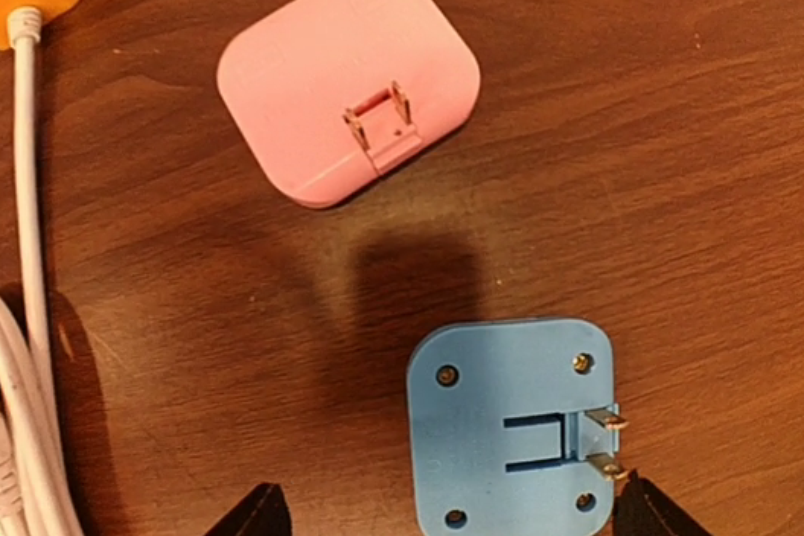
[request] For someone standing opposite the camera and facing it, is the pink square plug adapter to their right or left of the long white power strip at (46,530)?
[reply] left
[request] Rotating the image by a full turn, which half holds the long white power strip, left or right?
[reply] left
